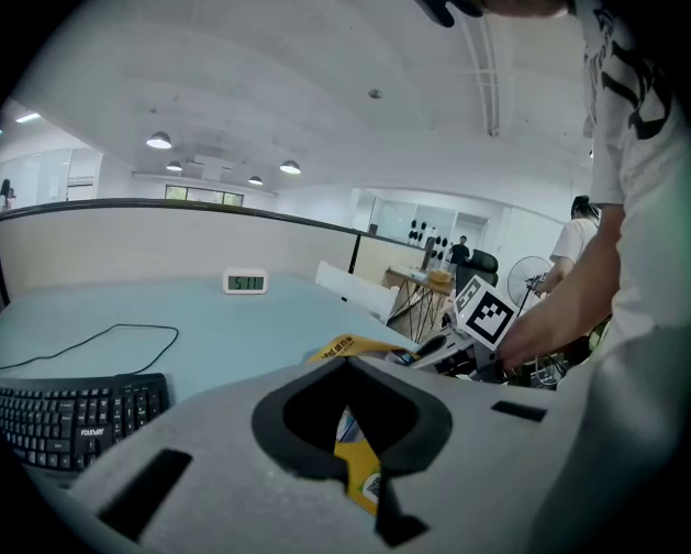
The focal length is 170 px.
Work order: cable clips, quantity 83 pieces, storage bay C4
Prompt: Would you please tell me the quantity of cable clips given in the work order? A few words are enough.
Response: 83 pieces

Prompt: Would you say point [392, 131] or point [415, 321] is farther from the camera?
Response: Point [392, 131].

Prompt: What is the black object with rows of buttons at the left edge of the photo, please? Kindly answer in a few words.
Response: A computer keyboard

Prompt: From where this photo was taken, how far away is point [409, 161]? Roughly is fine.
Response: 9 ft.

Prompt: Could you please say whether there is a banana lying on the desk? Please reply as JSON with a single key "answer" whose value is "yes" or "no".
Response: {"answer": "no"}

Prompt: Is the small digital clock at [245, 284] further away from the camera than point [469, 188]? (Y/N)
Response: N.

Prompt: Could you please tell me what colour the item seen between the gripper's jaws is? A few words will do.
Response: Mostly yellow

